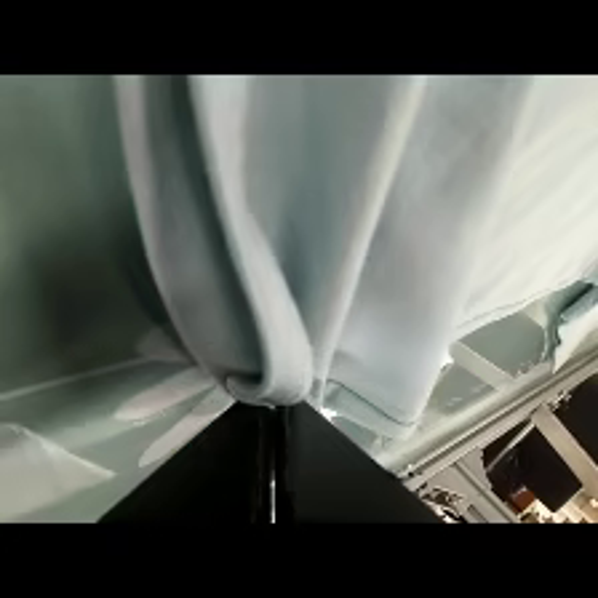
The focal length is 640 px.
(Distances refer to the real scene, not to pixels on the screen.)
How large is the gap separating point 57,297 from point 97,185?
2.1cm

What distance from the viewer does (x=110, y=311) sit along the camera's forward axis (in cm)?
11.4

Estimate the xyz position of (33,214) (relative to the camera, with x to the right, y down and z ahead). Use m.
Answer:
(-0.035, -0.014, 0.092)

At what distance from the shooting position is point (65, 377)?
119mm

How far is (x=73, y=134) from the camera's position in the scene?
0.286ft

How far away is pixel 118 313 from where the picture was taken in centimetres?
11.6

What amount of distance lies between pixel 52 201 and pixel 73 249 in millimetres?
10

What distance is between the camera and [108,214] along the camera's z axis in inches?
3.93

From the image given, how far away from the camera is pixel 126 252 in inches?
4.23

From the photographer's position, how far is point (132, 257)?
0.11 m

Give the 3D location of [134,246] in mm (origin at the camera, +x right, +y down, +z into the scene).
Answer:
(-24, -11, 108)

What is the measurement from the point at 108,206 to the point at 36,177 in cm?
1.3

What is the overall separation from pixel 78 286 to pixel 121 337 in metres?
0.02

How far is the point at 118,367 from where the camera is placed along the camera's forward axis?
0.415ft

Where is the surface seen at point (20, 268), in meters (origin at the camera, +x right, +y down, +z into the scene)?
(-0.039, -0.006, 0.096)

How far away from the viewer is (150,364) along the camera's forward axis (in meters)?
0.13
